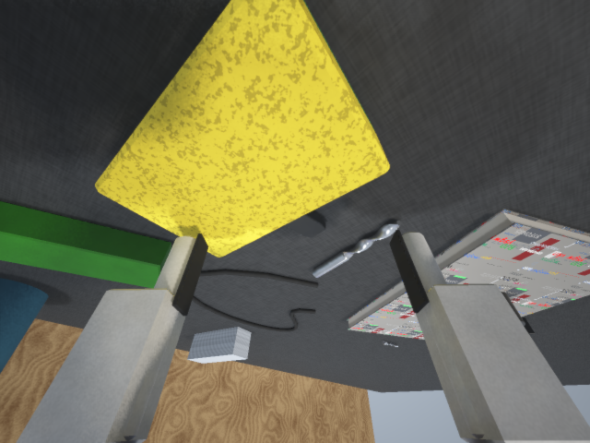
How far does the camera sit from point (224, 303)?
263mm

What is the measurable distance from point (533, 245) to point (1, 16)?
277mm

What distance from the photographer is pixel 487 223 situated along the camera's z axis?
14.6cm

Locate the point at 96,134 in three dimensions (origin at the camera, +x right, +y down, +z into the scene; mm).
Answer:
(-97, -43, 109)

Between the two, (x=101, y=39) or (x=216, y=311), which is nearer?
(x=101, y=39)

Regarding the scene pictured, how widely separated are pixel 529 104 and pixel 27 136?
232 millimetres

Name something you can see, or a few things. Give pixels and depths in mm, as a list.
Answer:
- block (79,246): 147 mm
- book (501,261): 159 mm
- sponge (248,132): 73 mm
- plug (308,224): 143 mm

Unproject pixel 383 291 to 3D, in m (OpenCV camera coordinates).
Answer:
(0.089, 0.071, 0.227)

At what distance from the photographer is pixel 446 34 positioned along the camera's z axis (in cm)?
7.7

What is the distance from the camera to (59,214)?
0.506ft

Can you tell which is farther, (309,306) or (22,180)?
(309,306)

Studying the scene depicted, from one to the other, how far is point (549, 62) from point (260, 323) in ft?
1.112

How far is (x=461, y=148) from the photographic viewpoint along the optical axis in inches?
4.28

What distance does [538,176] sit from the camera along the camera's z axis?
0.119 m

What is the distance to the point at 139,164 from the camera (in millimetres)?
83

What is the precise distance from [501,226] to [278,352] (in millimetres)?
427

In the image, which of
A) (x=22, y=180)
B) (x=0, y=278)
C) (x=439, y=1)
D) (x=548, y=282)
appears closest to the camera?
(x=439, y=1)

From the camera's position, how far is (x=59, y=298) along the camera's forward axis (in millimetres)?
268
